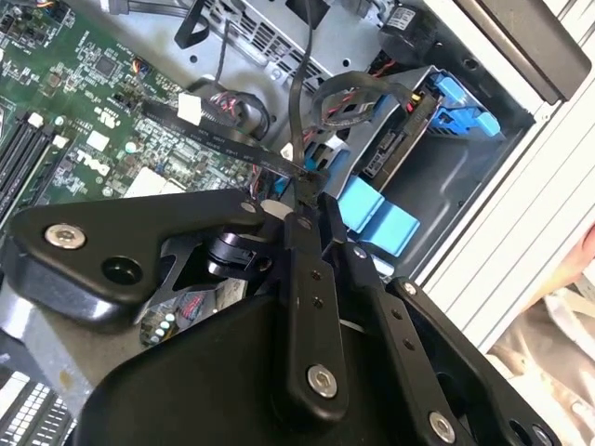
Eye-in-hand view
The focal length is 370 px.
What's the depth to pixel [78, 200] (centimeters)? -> 30 cm
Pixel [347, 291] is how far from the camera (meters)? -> 0.11 m
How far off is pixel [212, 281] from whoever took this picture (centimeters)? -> 11 cm
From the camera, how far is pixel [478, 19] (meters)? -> 0.18 m
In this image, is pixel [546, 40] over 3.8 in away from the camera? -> yes
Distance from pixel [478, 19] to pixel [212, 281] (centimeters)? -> 18 cm
